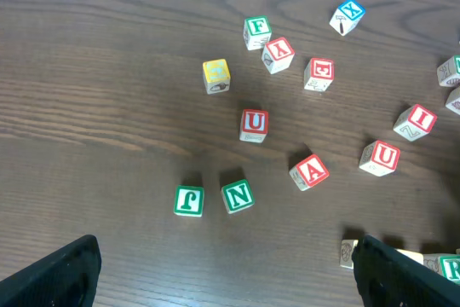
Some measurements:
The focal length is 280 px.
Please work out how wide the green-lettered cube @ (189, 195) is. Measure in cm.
3.0 cm
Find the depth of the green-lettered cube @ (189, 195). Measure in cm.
30.2 cm
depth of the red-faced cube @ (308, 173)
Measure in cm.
31.6 cm
